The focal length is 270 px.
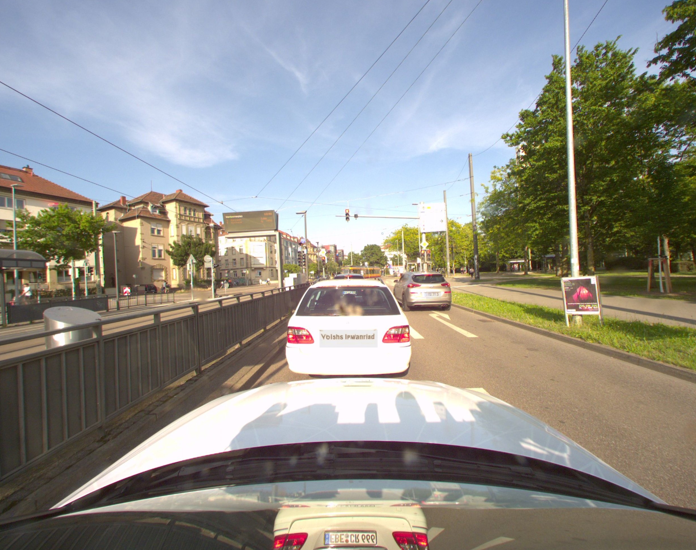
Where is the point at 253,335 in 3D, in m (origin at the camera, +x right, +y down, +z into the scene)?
(-2.08, 1.32, 6.01)

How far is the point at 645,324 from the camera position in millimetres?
5909

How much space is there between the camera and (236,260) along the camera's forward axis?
251 ft

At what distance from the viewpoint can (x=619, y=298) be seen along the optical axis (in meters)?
10.0

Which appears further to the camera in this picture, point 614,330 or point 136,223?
point 136,223

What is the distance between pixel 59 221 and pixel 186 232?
70.2ft

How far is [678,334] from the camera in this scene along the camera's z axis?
4968 mm

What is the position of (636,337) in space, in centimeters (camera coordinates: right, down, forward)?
(556, 119, 526)

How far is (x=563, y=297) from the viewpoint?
6648 mm

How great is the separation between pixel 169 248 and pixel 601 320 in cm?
4880

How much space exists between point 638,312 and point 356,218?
47.9 feet

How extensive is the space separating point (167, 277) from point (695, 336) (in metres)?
57.0

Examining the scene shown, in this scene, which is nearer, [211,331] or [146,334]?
[146,334]

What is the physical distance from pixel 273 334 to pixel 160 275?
50.3 m

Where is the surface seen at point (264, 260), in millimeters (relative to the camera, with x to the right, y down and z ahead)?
(-23290, -3995, 75587)

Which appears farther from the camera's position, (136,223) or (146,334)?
(136,223)

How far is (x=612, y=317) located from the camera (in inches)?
252

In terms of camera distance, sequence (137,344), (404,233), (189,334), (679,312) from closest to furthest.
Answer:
(137,344) → (189,334) → (679,312) → (404,233)

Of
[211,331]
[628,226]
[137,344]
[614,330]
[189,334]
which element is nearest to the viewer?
[137,344]

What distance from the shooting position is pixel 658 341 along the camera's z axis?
16.1 ft

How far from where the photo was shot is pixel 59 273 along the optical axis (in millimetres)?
38540

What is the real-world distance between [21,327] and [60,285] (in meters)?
32.5

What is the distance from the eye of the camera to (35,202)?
33.7m
